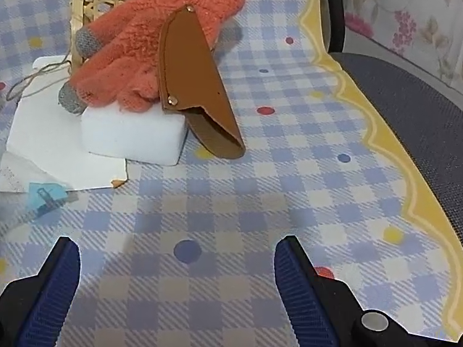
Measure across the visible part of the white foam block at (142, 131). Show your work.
Actual size ≈ 7.3 cm
Opposite edges: (81, 123), (184, 137)
Apparent size = sqrt((184 - 81)^2 + (137 - 123)^2) = 104 px
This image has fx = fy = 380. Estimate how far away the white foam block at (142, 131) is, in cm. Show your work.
Distance = focal length * actual size / apparent size = 380 * 7.3 / 104 = 26.7 cm
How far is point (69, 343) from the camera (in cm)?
16.5
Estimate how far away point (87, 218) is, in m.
0.223
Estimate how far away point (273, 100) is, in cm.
33.1
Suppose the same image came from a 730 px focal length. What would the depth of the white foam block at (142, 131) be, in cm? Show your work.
Distance = focal length * actual size / apparent size = 730 * 7.3 / 104 = 51.2 cm
